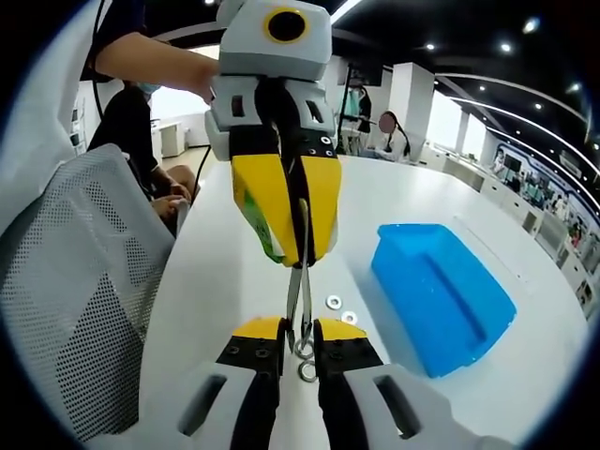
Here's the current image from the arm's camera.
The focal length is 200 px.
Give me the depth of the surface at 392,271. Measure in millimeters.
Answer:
About 181 mm.
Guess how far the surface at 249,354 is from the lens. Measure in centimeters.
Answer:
Depth: 6.7 cm.
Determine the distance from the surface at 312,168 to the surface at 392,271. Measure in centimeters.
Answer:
Roughly 14.6 cm in a straight line.
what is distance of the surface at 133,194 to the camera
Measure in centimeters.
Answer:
16.8 cm.
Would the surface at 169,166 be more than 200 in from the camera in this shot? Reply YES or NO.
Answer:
NO
